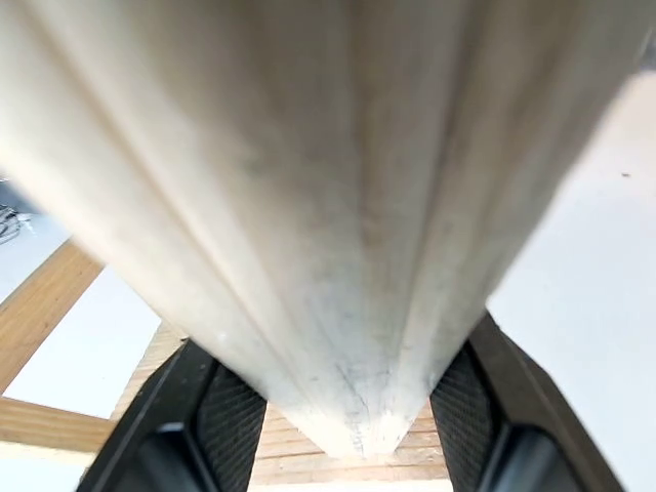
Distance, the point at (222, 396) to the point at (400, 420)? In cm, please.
5.0

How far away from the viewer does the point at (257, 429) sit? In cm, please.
7.7

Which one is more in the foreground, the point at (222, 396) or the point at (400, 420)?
point at (222, 396)

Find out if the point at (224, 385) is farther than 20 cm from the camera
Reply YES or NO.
NO.

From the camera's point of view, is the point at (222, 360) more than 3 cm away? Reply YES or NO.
YES.

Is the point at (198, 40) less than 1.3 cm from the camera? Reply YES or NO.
NO.

